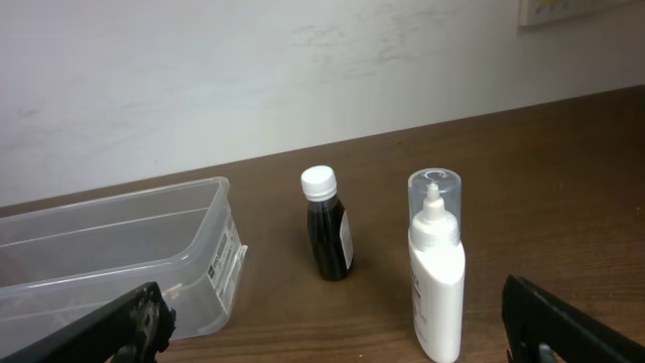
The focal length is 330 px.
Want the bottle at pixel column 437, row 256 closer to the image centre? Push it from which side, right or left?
right
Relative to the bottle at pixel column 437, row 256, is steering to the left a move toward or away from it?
away from
